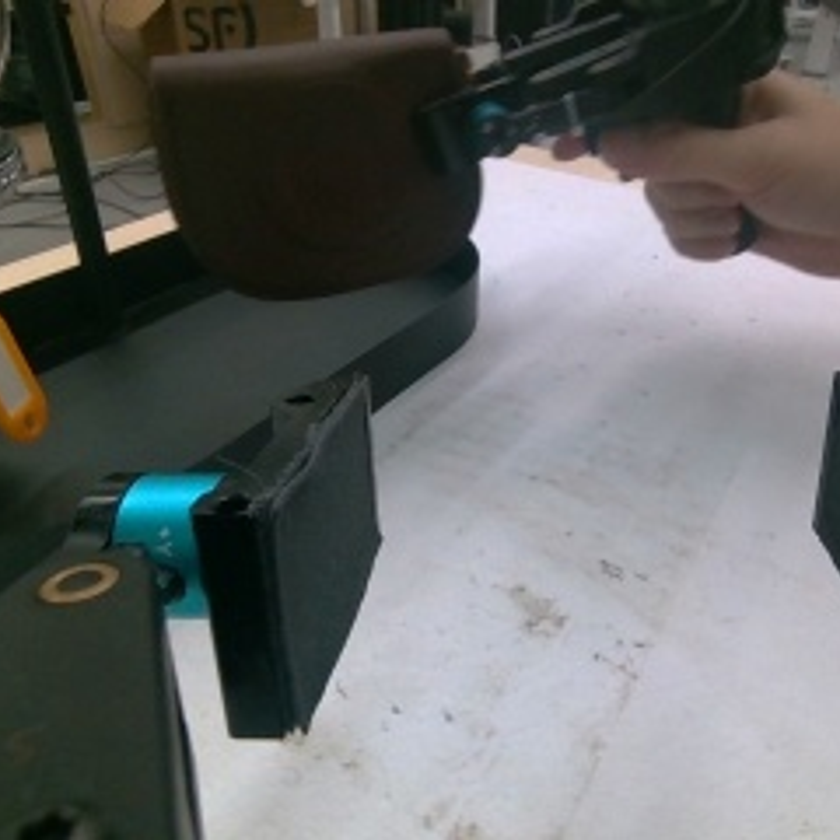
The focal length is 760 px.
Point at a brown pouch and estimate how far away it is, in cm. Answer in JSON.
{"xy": [316, 211], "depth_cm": 26.9}
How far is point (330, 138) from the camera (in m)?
0.258
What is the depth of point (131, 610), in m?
0.064
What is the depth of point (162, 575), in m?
0.080
